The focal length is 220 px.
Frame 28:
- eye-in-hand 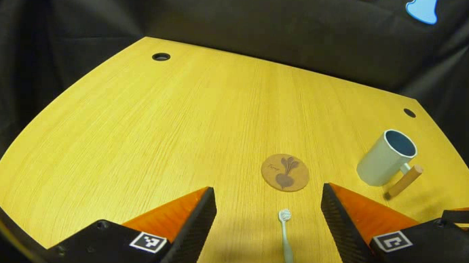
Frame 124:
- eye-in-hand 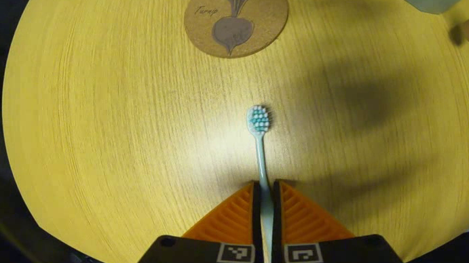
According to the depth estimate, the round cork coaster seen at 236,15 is 0.139 meters from the camera.
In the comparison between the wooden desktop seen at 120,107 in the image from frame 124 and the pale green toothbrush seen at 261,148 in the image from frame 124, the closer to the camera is the pale green toothbrush.
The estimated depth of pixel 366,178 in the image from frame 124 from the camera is 0.136 meters.
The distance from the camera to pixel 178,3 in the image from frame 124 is 0.150 meters.
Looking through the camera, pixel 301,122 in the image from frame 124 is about 0.142 meters away.
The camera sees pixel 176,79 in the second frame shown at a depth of 0.160 meters.
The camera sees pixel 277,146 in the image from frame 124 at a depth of 0.146 meters.
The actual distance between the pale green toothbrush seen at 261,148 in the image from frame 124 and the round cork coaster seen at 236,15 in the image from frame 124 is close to 0.111 meters.
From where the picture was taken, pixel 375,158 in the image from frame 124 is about 0.133 meters away.
